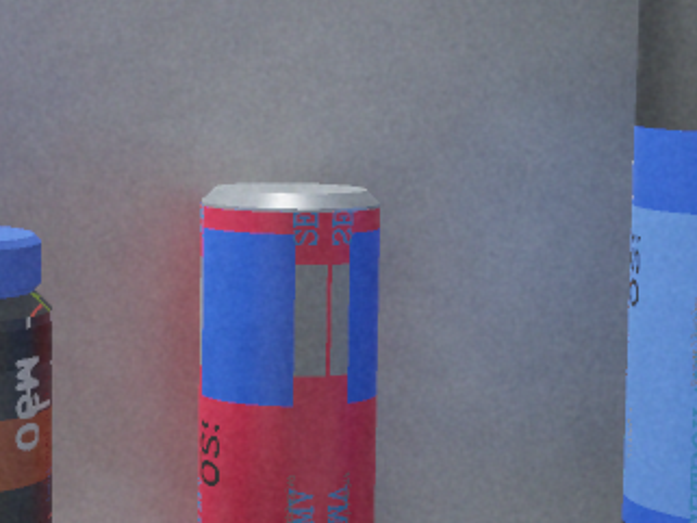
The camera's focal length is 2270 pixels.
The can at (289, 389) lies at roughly 65 centimetres from the camera.
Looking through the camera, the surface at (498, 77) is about 71 centimetres away.
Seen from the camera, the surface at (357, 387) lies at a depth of 66 centimetres.
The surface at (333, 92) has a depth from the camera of 70 centimetres.
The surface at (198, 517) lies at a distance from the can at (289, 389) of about 5 centimetres.
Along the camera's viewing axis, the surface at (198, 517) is 68 centimetres out.
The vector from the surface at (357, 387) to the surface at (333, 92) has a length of 10 centimetres.
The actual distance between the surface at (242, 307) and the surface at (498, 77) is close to 12 centimetres.
